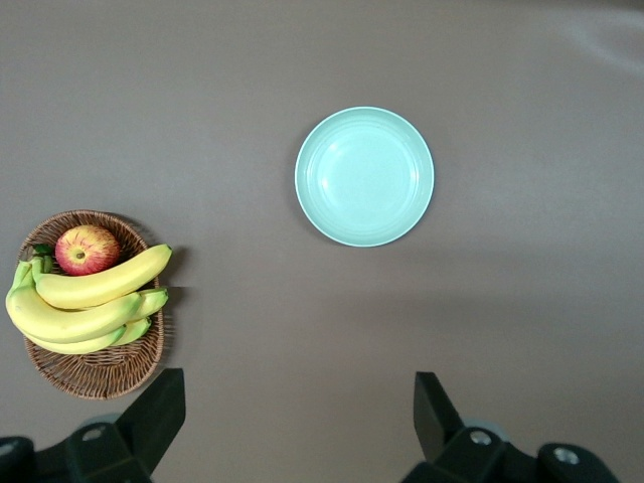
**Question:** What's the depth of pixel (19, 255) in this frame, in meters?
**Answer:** 0.551

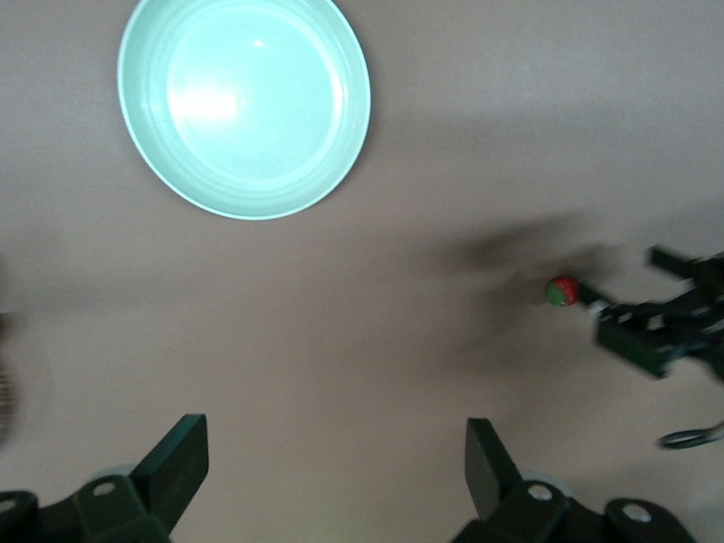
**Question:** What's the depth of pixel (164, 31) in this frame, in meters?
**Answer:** 0.343

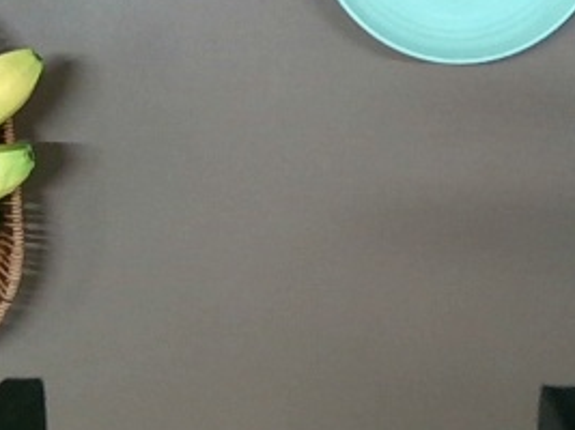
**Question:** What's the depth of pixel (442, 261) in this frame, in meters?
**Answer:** 0.605

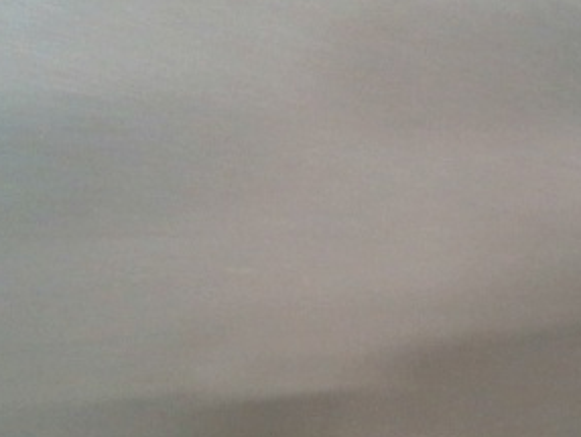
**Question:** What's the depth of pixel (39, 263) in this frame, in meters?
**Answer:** 0.202

